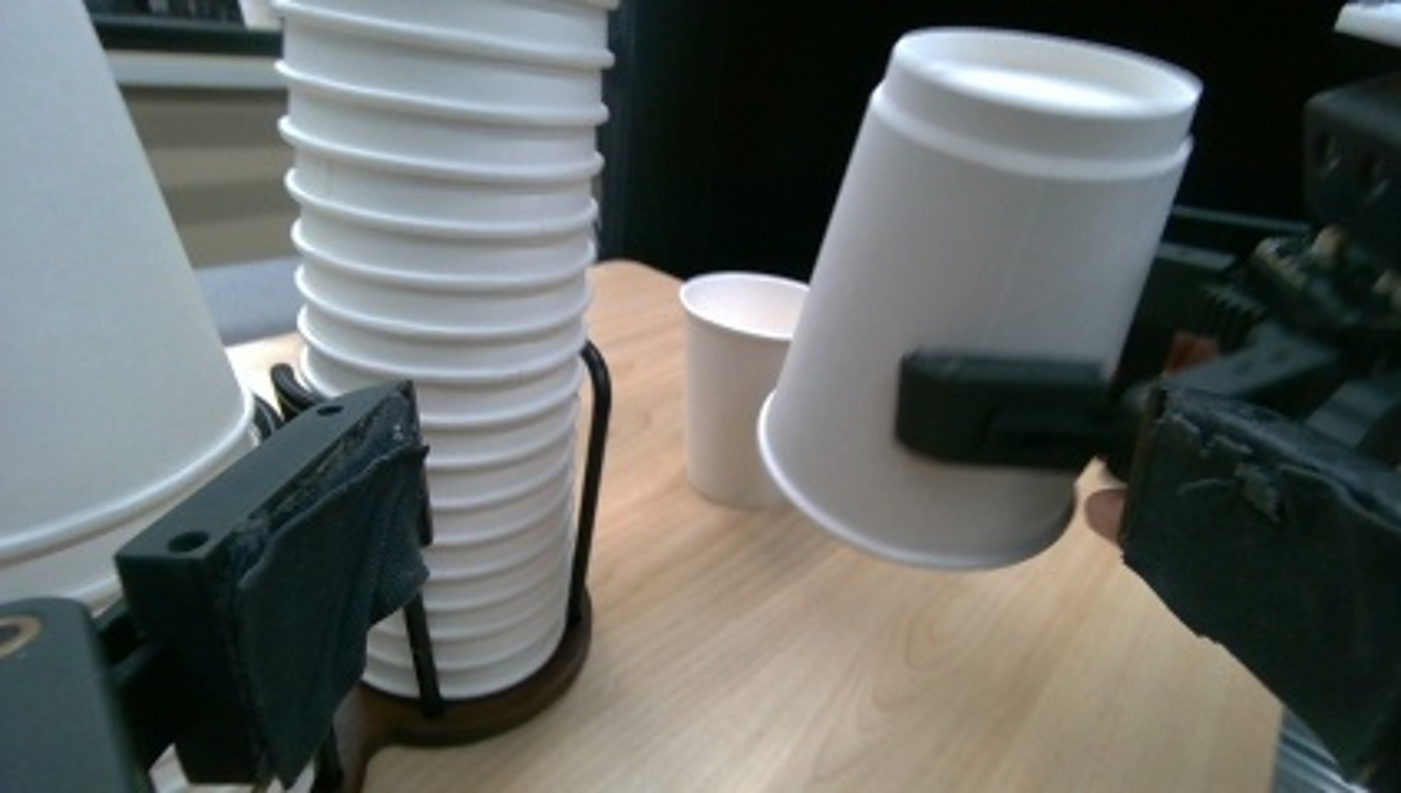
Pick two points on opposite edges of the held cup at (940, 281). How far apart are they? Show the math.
True size ≈ 6.8 cm
Edges: (825, 243), (1123, 343)
Apparent size = √((1123 − 825)² + (343 − 243)²) = 314 px
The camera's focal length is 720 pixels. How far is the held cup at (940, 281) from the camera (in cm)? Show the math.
Depth = focal length × true size / apparent size = 720 × 6.8 / 314 = 15.6 cm
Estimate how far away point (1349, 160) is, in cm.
14.5
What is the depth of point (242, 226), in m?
1.476
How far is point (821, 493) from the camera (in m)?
0.184
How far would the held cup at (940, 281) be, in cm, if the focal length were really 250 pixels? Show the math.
Depth = focal length × true size / apparent size = 250 × 6.8 / 314 = 5.4 cm
